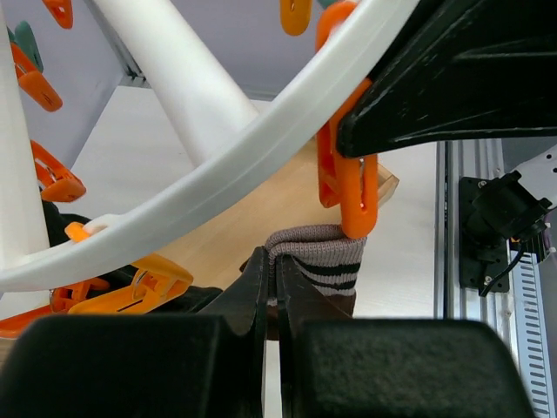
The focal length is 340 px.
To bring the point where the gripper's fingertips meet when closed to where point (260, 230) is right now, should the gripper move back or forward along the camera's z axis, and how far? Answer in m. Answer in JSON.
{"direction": "forward", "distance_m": 0.438}

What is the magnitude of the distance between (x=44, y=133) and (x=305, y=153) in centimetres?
48.4

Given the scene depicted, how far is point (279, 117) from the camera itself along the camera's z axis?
78 mm

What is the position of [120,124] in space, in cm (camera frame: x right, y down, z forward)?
(-34.1, -18.9, 72.2)

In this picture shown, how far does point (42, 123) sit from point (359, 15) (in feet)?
2.303

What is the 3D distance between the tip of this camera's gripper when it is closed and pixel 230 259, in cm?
43.1

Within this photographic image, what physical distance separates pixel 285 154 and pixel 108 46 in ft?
2.736

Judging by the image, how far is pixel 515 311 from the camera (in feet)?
1.657

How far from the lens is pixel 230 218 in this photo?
602mm

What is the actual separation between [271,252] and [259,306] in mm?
50

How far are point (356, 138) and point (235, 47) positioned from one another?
70.0 cm

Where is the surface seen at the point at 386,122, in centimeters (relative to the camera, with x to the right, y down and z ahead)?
(3.1, -2.6, 9.8)

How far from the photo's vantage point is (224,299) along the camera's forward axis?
0.287 ft

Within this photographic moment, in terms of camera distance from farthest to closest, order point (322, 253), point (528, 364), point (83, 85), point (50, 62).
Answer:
point (83, 85), point (50, 62), point (528, 364), point (322, 253)

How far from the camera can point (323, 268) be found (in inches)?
5.40

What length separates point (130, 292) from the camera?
14.6 cm

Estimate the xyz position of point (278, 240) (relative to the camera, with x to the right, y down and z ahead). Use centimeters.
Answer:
(0.0, 1.1, 13.6)

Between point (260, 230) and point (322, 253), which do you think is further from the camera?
point (260, 230)

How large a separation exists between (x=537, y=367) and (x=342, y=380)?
60.3 cm

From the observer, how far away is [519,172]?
42.7cm

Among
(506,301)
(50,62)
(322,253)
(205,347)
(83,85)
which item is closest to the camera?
(205,347)

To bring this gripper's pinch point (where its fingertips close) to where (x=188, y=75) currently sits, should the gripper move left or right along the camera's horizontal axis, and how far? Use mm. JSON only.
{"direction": "left", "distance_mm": 23}

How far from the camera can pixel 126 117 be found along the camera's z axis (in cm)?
72.9

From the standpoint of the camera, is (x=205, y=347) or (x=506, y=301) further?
(x=506, y=301)

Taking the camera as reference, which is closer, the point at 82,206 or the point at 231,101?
the point at 231,101

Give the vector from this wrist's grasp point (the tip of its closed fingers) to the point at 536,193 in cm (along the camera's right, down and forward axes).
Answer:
(32.1, -4.2, 26.8)

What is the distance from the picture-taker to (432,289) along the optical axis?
52.9 cm
